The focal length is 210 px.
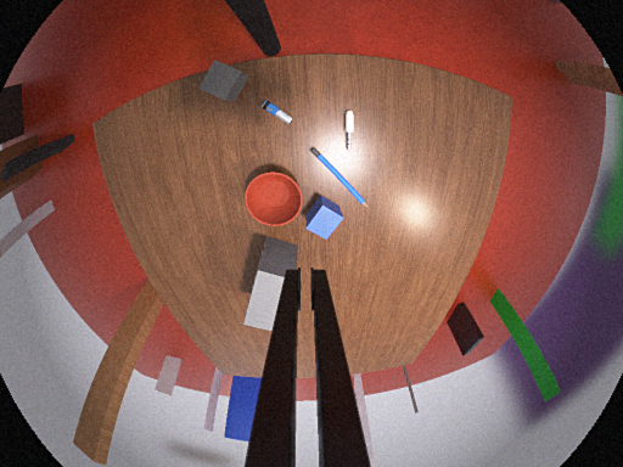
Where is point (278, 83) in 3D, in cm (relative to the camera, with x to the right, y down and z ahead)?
(-5.0, -22.4, 25.9)

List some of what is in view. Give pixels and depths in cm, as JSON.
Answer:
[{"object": "block", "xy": [324, 217], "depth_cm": 33.2}, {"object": "plug", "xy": [349, 128], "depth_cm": 28.9}, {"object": "cube", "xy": [224, 82], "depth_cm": 21.6}, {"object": "bowl", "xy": [273, 198], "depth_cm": 35.5}, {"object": "pen", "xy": [337, 175], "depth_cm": 33.3}, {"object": "battery", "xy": [276, 112], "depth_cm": 27.2}]

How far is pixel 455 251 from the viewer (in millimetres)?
441

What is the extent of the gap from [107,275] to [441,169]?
2673 millimetres

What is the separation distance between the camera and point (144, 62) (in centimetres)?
63.7

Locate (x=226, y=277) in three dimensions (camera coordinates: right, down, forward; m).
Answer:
(-0.194, 0.102, 0.455)

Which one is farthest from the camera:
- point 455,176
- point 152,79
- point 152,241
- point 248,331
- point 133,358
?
point 133,358

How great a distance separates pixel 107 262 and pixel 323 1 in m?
2.57

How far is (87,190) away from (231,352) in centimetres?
172.0

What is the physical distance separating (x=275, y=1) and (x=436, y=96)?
1012mm

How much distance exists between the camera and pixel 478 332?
1431 millimetres

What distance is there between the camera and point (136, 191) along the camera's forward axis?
13.03 inches

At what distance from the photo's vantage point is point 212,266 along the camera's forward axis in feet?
1.43

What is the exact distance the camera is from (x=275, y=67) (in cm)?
24.5

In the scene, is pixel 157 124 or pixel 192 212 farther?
pixel 192 212

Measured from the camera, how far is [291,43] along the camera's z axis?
0.71 meters

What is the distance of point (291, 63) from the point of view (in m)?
0.24

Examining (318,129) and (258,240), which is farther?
(258,240)
